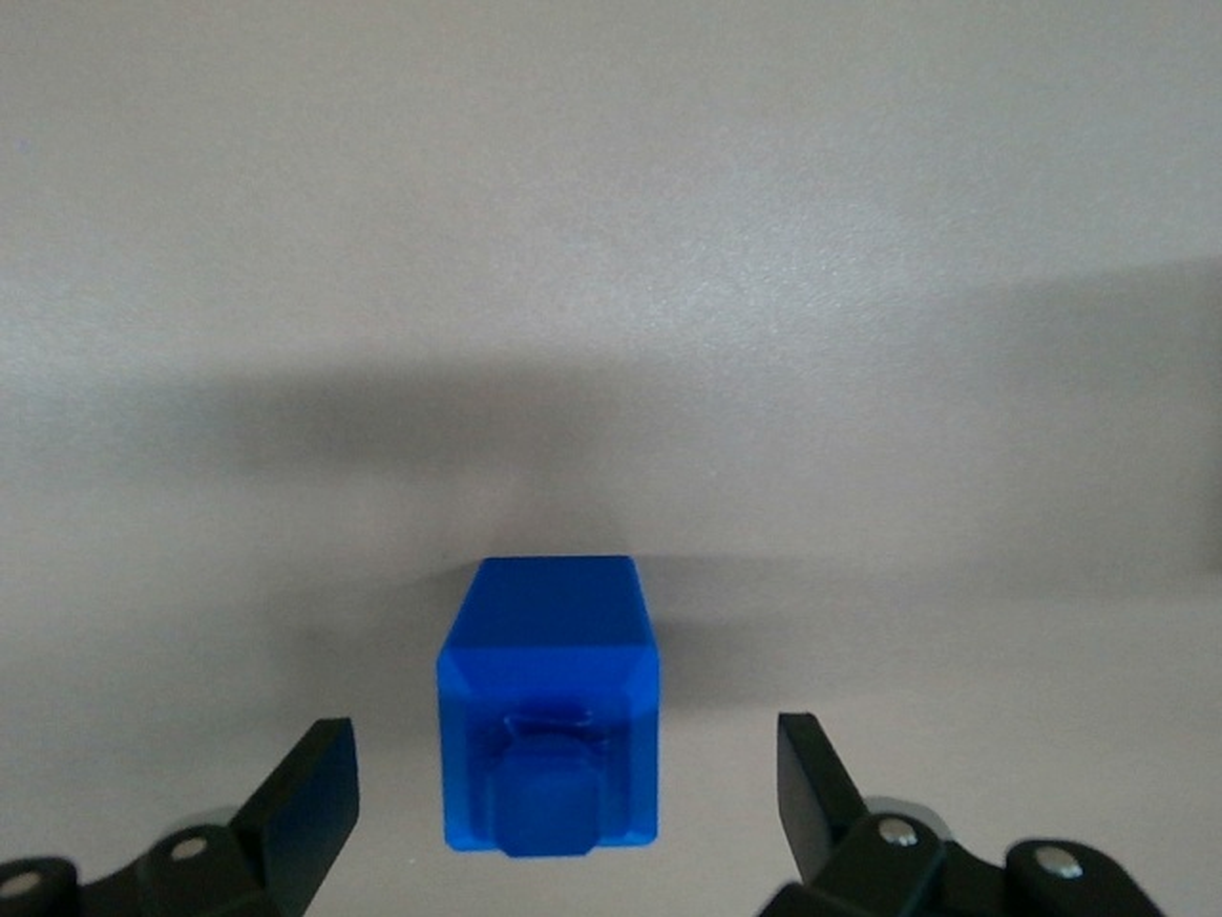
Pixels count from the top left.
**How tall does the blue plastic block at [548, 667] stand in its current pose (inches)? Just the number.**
3.4

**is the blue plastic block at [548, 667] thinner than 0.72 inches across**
No.

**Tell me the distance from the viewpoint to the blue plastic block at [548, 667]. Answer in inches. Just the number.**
5.9

